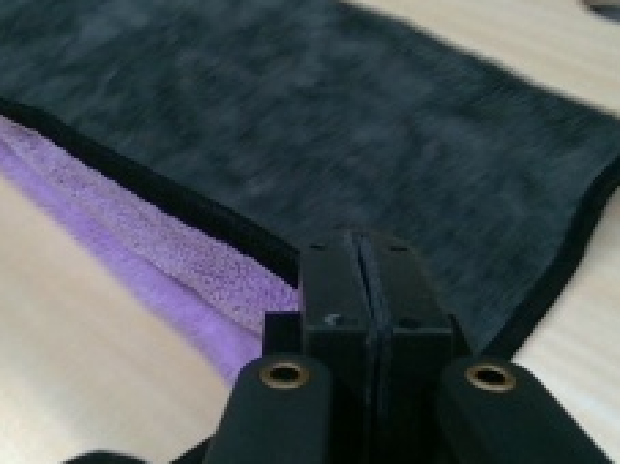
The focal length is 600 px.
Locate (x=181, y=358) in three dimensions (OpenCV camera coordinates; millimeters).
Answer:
(-45, 45, 207)

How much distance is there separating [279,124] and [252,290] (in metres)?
0.090

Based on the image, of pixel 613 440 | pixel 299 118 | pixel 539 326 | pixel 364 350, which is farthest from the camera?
pixel 299 118

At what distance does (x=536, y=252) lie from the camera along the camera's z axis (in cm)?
22.8

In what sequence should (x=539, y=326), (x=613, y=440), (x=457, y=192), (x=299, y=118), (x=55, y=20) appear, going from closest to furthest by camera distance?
(x=613, y=440)
(x=539, y=326)
(x=457, y=192)
(x=299, y=118)
(x=55, y=20)

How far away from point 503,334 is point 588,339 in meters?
0.029

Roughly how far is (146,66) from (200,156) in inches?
2.98

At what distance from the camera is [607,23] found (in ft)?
1.057

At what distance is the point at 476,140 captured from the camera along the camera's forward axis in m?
0.260

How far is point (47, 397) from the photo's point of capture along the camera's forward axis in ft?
0.656

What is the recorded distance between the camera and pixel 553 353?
0.205 m

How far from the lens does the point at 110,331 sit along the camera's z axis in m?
0.215

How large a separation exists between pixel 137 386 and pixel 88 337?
0.029m

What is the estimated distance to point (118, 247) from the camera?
9.40 inches

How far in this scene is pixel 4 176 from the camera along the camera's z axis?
0.267m

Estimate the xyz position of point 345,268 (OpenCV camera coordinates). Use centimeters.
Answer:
(0.5, 0.5, 8.3)

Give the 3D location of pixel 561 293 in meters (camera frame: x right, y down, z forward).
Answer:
(0.092, 0.022, 0.219)

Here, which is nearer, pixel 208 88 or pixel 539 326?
pixel 539 326

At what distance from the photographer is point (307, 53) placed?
12.07 inches

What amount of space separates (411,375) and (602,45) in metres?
0.300

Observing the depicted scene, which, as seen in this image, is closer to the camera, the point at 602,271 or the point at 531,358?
the point at 531,358

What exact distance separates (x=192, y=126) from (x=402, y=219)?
0.357 ft

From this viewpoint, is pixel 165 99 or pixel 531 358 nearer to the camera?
pixel 531 358
